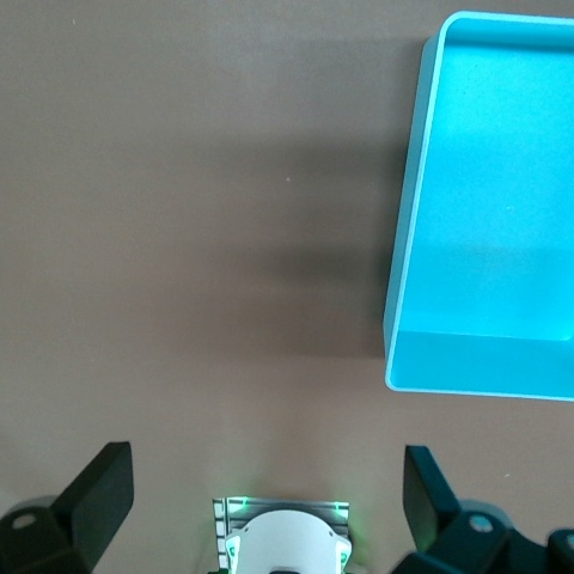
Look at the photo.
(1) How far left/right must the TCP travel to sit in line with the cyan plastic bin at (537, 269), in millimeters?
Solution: Right: 267 millimeters
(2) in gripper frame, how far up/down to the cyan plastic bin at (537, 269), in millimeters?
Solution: Up: 41 millimeters
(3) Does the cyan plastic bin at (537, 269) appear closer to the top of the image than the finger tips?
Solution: Yes
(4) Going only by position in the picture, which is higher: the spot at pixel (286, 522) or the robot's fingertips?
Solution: The robot's fingertips
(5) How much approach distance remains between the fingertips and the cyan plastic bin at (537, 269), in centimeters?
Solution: 33.7 centimeters
